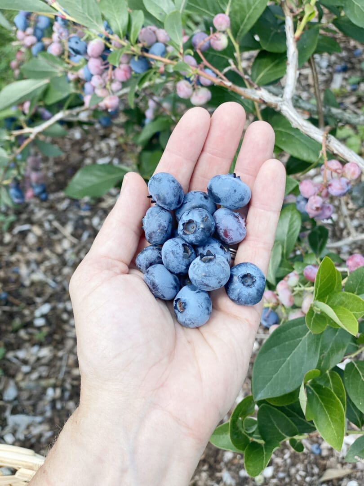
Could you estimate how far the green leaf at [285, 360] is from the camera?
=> 415 millimeters
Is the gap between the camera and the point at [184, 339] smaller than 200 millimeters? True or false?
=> False
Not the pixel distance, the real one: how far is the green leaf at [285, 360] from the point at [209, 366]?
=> 45 millimeters
